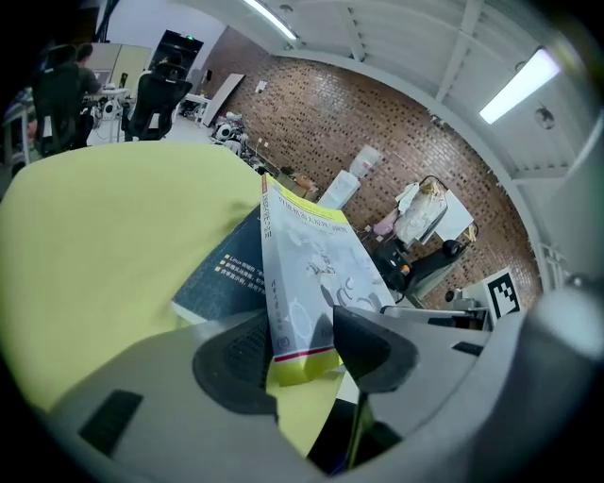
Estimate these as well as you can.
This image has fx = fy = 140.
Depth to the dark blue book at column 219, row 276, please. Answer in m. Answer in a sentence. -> The camera is separated from the dark blue book at column 219, row 276 by 0.104 meters.
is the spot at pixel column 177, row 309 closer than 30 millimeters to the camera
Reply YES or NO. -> NO
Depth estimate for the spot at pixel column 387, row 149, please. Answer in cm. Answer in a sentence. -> The z-distance from the camera to the spot at pixel column 387, row 149 is 177.1 centimeters.
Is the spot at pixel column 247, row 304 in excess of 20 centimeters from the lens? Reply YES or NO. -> NO
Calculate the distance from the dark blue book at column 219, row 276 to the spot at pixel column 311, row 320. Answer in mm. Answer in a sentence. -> The vector from the dark blue book at column 219, row 276 to the spot at pixel column 311, row 320 has a length of 80 millimeters.
